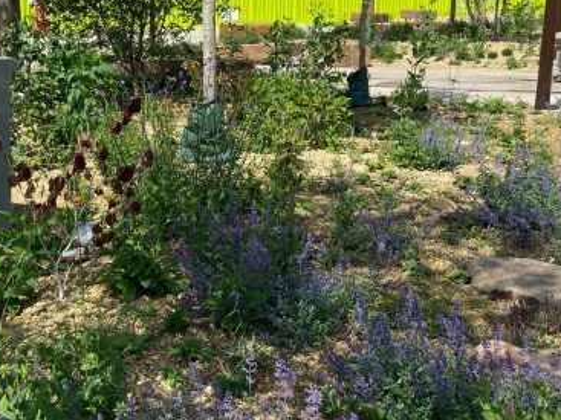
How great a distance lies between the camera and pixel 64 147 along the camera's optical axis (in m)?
7.12

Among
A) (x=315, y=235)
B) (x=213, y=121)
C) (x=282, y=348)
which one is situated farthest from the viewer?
(x=213, y=121)

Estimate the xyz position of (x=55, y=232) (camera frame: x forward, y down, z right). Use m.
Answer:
(4.53, 0.12, -1.17)

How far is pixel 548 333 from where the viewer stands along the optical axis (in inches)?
168

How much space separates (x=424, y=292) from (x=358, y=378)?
1.45m

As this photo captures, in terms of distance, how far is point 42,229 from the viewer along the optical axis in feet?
14.3

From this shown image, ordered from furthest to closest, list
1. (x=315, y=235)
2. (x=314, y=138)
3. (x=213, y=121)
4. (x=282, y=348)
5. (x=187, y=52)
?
(x=187, y=52)
(x=314, y=138)
(x=213, y=121)
(x=315, y=235)
(x=282, y=348)

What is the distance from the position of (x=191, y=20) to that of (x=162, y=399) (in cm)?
821

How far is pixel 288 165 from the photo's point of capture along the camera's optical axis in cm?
624

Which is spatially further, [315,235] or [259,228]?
[315,235]

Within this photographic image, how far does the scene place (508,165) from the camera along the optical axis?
6572mm

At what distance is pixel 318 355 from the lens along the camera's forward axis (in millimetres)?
3854

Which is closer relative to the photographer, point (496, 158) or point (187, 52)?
point (496, 158)

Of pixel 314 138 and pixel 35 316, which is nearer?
pixel 35 316

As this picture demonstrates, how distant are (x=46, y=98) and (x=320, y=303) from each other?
4.51m

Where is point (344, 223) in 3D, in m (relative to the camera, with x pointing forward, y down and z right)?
(5.39, 0.08, 0.38)

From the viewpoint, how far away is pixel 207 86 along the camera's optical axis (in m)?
7.80

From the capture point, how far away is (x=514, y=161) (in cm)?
685

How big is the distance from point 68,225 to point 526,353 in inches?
92.4

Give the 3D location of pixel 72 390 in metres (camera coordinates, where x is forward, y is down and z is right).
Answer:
(3.00, 0.61, -0.71)

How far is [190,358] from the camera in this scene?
3.76 meters

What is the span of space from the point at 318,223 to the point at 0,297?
221 centimetres

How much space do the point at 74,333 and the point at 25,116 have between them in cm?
427
